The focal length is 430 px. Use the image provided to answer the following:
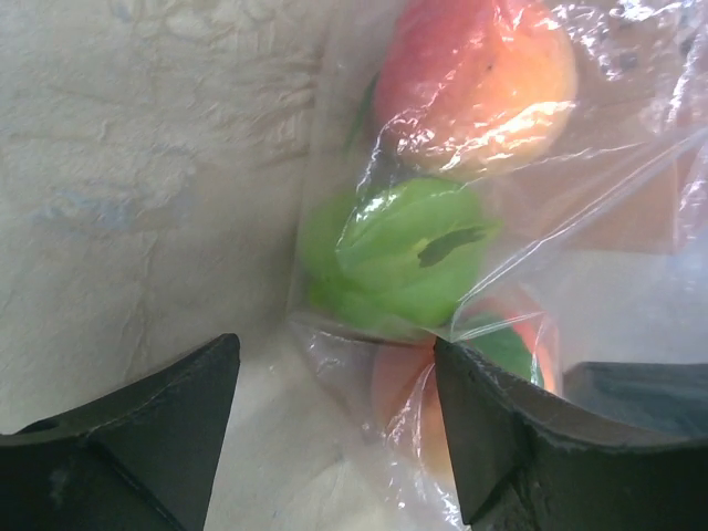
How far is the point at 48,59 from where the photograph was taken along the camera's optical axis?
0.113 m

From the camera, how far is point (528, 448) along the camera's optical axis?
2.74 inches

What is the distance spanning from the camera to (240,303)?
154 mm

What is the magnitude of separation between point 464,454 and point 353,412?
89 mm

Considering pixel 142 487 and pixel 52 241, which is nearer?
pixel 142 487

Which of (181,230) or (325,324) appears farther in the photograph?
(325,324)

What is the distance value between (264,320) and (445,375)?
0.230 ft

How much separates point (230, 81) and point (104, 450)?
120mm

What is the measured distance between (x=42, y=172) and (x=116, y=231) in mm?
24

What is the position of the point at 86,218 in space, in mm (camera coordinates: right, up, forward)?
(-78, 14, 122)

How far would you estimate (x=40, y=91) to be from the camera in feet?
0.369

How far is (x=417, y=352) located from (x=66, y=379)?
10.9 cm

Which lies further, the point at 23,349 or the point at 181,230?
the point at 181,230

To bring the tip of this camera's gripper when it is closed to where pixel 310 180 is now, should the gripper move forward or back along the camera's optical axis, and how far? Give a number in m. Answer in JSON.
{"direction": "forward", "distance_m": 0.019}

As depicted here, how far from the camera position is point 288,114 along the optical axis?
0.159m

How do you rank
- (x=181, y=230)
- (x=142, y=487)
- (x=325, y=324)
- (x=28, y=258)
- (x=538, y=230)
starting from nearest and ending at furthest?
1. (x=142, y=487)
2. (x=28, y=258)
3. (x=181, y=230)
4. (x=325, y=324)
5. (x=538, y=230)

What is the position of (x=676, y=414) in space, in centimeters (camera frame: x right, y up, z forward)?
(10.8, -5.0, 14.5)

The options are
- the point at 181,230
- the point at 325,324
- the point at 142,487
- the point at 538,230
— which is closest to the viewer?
the point at 142,487

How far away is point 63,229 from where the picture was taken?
0.118 metres

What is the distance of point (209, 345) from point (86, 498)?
0.068 meters

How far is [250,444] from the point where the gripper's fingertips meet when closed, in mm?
54

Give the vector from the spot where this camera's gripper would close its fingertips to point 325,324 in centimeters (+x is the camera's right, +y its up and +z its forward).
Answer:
(-0.6, 0.2, 2.9)

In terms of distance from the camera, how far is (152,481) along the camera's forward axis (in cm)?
8.3

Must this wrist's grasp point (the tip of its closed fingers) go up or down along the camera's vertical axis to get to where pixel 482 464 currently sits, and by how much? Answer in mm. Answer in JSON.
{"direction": "down", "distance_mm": 18}

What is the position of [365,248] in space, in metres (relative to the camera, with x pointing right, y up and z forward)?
(0.002, 0.006, 0.127)

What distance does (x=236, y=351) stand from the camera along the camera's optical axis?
141 millimetres

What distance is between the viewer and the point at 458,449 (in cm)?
11.5
